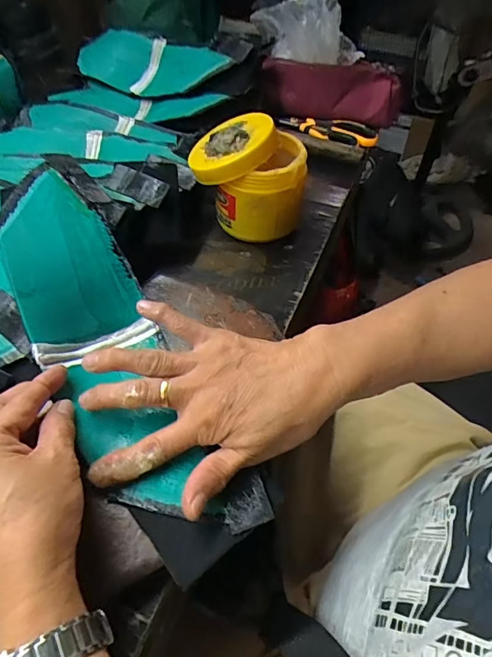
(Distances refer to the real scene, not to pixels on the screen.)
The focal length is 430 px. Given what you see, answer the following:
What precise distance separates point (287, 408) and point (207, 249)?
0.834 feet

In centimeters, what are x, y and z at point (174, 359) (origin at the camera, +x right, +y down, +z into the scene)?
(-4.8, 2.1, 29.1)

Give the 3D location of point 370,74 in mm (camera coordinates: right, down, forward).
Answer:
(180, -367, 624)

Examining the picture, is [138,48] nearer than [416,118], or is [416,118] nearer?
[138,48]

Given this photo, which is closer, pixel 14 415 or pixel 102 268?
pixel 14 415

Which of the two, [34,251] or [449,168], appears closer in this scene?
[34,251]

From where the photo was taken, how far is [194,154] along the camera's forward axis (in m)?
0.444

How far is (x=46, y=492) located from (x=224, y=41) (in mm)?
608

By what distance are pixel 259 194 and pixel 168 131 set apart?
0.788 ft

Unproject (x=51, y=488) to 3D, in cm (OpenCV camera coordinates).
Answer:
(-10.4, 8.5, 23.0)

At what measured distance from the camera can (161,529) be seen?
0.874ft

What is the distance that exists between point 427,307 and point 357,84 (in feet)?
1.552

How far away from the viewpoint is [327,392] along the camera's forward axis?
27.2 centimetres

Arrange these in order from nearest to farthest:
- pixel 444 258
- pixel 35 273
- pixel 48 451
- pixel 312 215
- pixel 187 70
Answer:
pixel 48 451
pixel 35 273
pixel 312 215
pixel 187 70
pixel 444 258

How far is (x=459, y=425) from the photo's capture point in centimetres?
44.6

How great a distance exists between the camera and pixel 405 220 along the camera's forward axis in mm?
1598

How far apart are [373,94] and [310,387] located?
0.542 metres

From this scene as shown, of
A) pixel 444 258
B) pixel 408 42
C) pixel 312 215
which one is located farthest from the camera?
pixel 408 42

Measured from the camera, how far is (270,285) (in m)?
0.437

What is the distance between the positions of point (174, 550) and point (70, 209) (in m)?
0.263

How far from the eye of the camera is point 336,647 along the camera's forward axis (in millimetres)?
268

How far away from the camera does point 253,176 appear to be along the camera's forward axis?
414mm

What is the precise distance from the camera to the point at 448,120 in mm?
1623
